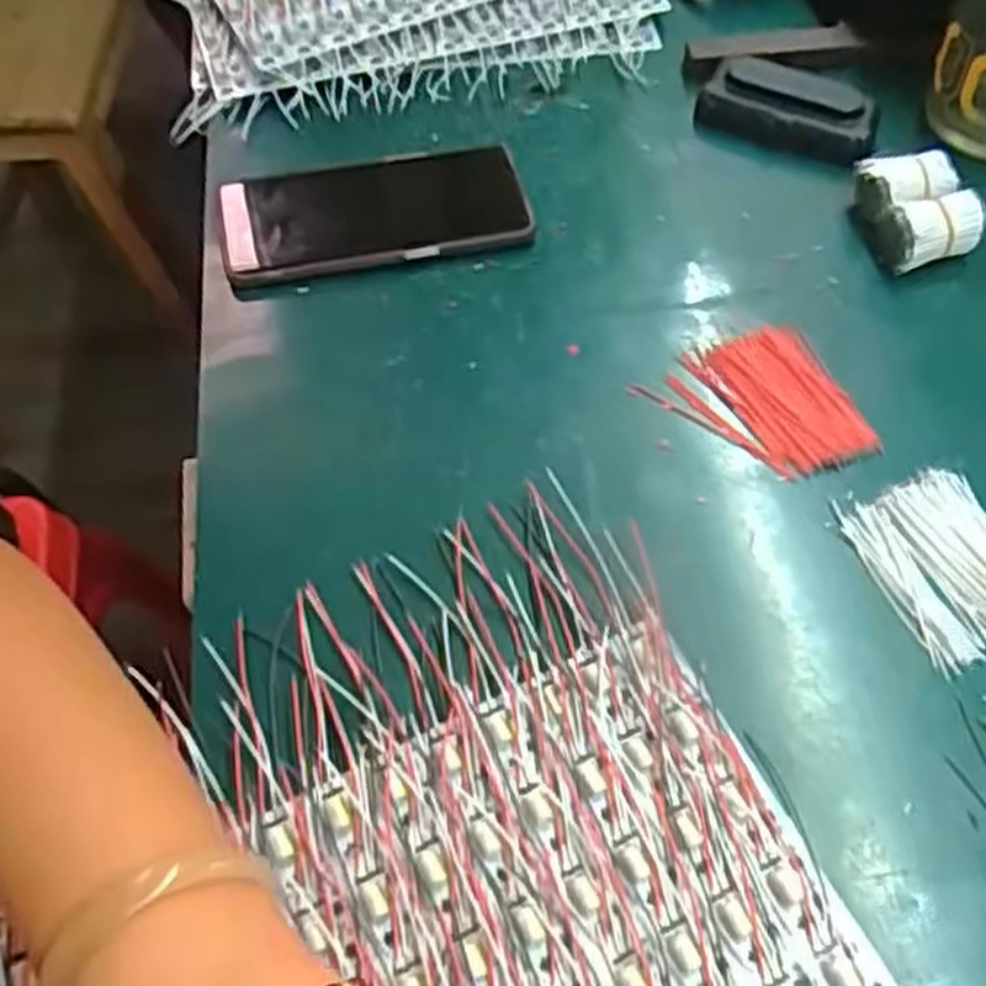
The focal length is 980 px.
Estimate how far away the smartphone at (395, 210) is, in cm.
53.8
